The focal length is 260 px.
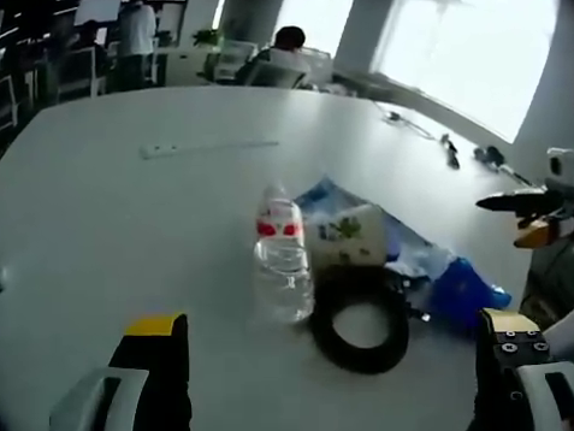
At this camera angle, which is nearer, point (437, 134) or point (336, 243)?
point (336, 243)

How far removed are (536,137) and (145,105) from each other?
8.279 feet

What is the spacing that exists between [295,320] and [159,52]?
314.9cm

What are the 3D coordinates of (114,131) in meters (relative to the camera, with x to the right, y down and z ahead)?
(-0.411, -0.187, 0.475)

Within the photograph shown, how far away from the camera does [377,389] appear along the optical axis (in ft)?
0.590

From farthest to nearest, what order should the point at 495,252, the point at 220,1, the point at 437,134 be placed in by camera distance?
the point at 220,1 → the point at 437,134 → the point at 495,252

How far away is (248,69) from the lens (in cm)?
140.3

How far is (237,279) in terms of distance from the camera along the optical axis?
0.259 m

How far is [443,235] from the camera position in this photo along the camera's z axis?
39.3 cm

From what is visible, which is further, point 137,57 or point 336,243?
point 137,57

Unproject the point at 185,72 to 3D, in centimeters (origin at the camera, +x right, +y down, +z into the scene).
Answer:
(-127.2, -166.5, 254.3)

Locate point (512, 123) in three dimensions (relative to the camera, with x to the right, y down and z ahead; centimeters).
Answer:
(187.6, -79.0, 142.7)

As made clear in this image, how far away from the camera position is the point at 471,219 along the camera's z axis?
46.5 cm

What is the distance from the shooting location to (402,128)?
1.011 meters

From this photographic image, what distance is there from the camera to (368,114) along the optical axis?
1.046 m

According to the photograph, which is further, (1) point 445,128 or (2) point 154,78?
(2) point 154,78

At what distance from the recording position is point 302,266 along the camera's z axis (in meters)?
0.221

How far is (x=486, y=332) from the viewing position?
0.225 ft

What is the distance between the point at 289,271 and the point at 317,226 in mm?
66

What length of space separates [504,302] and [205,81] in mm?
3396

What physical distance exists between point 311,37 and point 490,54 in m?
2.553

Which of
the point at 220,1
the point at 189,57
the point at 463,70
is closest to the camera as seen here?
the point at 463,70

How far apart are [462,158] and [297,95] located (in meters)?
0.789
